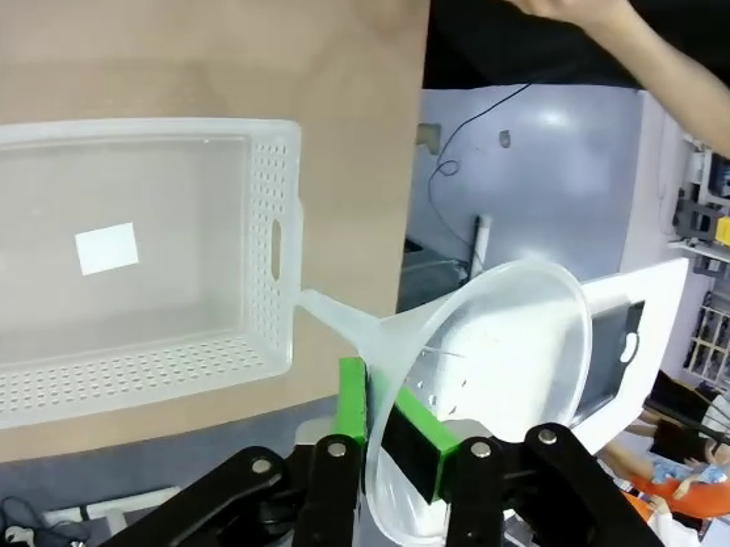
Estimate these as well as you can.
- Say the depth of the spot at (609, 230). Answer in cm. Format: JSON
- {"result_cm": 279.3}
- The spot at (254, 348) — depth? Answer in cm. Format: JSON
- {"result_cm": 43.1}
- Quick one: depth of the spot at (450, 156)? Answer in cm. Format: JSON
- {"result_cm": 179.0}
- Calculate the distance from the spot at (109, 441) to the spot at (450, 156). Answer in cm. Format: JSON
- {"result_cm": 162.9}
- Find the distance between the spot at (689, 75) and the camera. Answer in cm. Format: JSON
- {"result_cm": 36.3}
- What's the z-distance of the spot at (109, 441) from the camera? Answer in cm. Format: JSON
- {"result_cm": 39.8}
- Does the spot at (646, 382) appear closer to the camera than the spot at (236, 400) in this picture? Format: JSON
- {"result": false}
